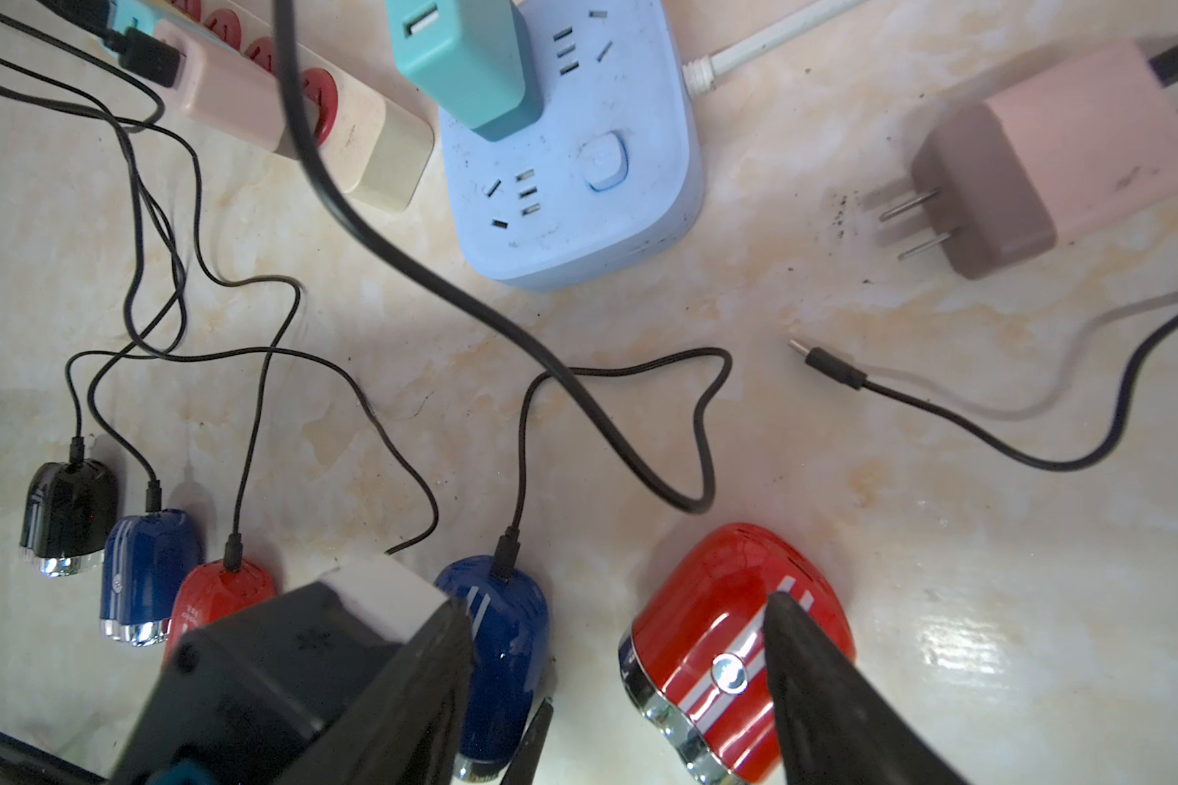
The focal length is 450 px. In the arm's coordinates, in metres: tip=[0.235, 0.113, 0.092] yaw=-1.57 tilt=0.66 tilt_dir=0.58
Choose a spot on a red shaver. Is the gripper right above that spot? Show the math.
Red shaver: at (712, 641)
Going straight down, the gripper lands at: (705, 527)
Error right in the image ≈ 0.009 m
Error up in the image ≈ -0.024 m
Image right, in the arm's axes = (cos(yaw), sin(yaw)) = (cos(-1.57), sin(-1.57)) = (0.001, -1.000)
Image up, in the arm's axes = (-sin(yaw), cos(yaw)) = (1.000, 0.001)
Move = error right × image right + error up × image up = 0.009 × (0.001, -1.000) + (-0.024) × (1.000, 0.001) = (-0.024, -0.009) m
Target = tip + move = (0.235, 0.113) + (-0.024, -0.009) = (0.211, 0.104) m
Length of the move = √((-0.024)² + (-0.009)²) = 0.026 m
Lined up (within 0.02 m)? 0.026 ≥ 0.02, so no
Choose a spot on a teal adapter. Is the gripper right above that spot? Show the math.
Teal adapter: at (469, 47)
Going straight down, the gripper lands at: (705, 527)
Error right in the image ≈ -0.050 m
Error up in the image ≈ 0.139 m
Image right, in the arm's axes = (cos(yaw), sin(yaw)) = (cos(-1.57), sin(-1.57)) = (0.001, -1.000)
Image up, in the arm's axes = (-sin(yaw), cos(yaw)) = (1.000, 0.001)
Move = error right × image right + error up × image up = -0.050 × (0.001, -1.000) + 0.139 × (1.000, 0.001) = (0.139, 0.050) m
Target = tip + move = (0.235, 0.113) + (0.139, 0.050) = (0.374, 0.163) m
Length of the move = √(0.139² + 0.050²) = 0.148 m
Lined up (within 0.02 m)? 0.148 ≥ 0.02, so no
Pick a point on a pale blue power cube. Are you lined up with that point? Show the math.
Pale blue power cube: at (581, 151)
Going straight down, the gripper lands at: (705, 527)
Error right in the image ≈ -0.033 m
Error up in the image ≈ 0.125 m
Image right, in the arm's axes = (cos(yaw), sin(yaw)) = (cos(-1.57), sin(-1.57)) = (0.001, -1.000)
Image up, in the arm's axes = (-sin(yaw), cos(yaw)) = (1.000, 0.001)
Move = error right × image right + error up × image up = -0.033 × (0.001, -1.000) + 0.125 × (1.000, 0.001) = (0.125, 0.033) m
Target = tip + move = (0.235, 0.113) + (0.125, 0.033) = (0.360, 0.146) m
Length of the move = √(0.125² + 0.033²) = 0.129 m
Lined up (within 0.02 m)? 0.129 ≥ 0.02, so no
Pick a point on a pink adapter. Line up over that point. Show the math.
Pink adapter: at (1062, 145)
Going straight down, the gripper lands at: (705, 527)
Error right in the image ≈ 0.098 m
Error up in the image ≈ 0.105 m
Image right, in the arm's axes = (cos(yaw), sin(yaw)) = (cos(-1.57), sin(-1.57)) = (0.001, -1.000)
Image up, in the arm's axes = (-sin(yaw), cos(yaw)) = (1.000, 0.001)
Move = error right × image right + error up × image up = 0.098 × (0.001, -1.000) + 0.105 × (1.000, 0.001) = (0.105, -0.098) m
Target = tip + move = (0.235, 0.113) + (0.105, -0.098) = (0.340, 0.015) m
Length of the move = √(0.105² + (-0.098)²) = 0.144 m
Lined up to begin with (within 0.02 m)? 0.144 ≥ 0.02, so no
